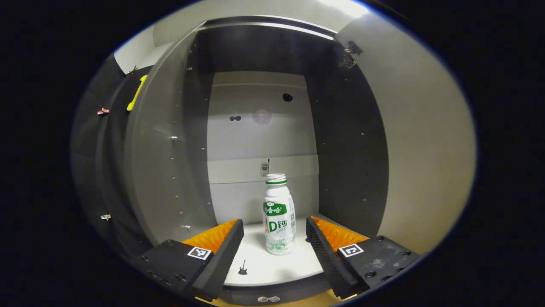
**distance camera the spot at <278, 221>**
0.22 m

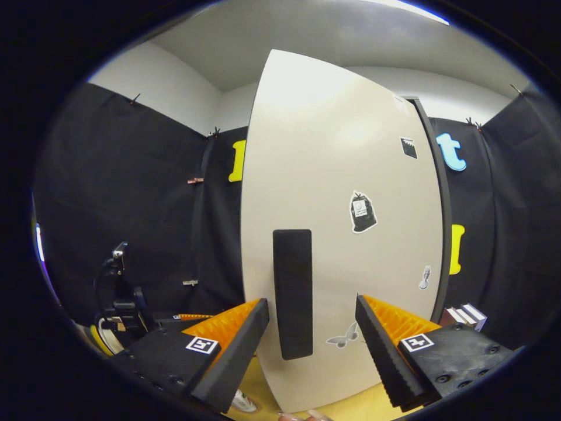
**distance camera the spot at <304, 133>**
0.19 m

